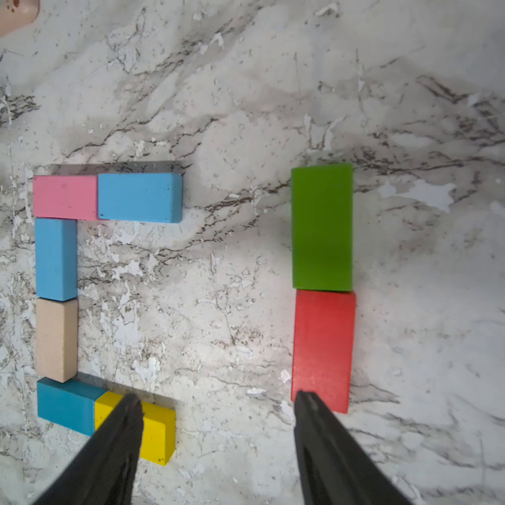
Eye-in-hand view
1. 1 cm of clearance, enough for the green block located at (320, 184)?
no
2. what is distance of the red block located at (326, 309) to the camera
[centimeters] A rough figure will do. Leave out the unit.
15
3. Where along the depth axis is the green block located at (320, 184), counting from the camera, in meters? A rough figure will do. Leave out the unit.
0.14
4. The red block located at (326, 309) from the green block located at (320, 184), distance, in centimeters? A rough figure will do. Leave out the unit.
6
